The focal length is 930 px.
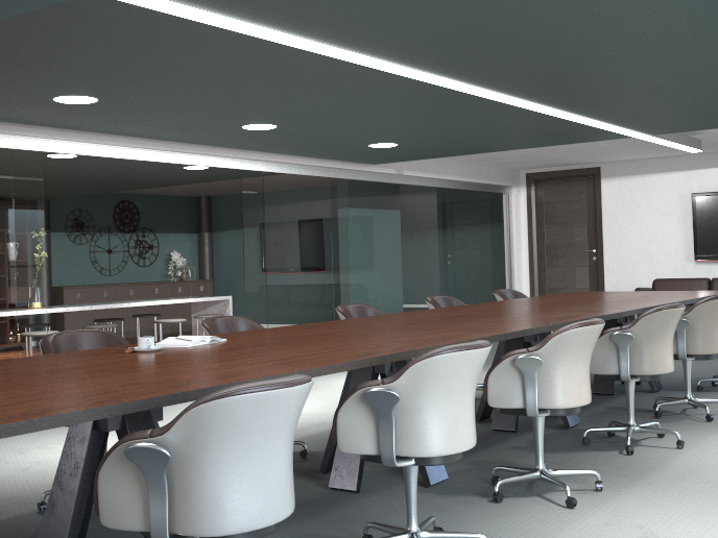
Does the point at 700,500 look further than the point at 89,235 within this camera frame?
No

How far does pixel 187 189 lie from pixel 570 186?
576cm

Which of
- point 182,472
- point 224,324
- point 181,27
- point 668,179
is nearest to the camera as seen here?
point 182,472

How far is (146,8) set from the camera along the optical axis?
3527mm

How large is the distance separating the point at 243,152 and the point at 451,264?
3.81m

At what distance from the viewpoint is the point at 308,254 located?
29.0 feet

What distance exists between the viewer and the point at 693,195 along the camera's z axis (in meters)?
11.0

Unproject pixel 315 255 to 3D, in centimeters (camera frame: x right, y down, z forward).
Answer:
(-42, -13, 893)

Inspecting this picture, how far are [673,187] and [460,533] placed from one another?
896 centimetres

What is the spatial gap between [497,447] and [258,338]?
1.62 m

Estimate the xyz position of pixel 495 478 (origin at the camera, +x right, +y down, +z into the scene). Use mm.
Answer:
(616, 946, 4199)

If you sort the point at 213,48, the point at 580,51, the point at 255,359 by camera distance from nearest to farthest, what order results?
the point at 255,359, the point at 213,48, the point at 580,51

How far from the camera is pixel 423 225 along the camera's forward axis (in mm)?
10541

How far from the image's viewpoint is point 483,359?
10.1 ft

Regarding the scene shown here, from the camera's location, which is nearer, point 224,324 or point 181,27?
point 181,27

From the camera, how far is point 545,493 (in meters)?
4.05

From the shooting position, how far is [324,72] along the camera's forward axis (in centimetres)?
481

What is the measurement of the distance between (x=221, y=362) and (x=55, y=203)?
36.2 feet

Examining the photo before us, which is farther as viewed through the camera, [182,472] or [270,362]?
[270,362]

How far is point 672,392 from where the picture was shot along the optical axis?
22.3 feet

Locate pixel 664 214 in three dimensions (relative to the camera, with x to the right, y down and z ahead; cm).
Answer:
(374, -67, 1129)

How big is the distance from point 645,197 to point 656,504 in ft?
26.8

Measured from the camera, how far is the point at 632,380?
4.83m
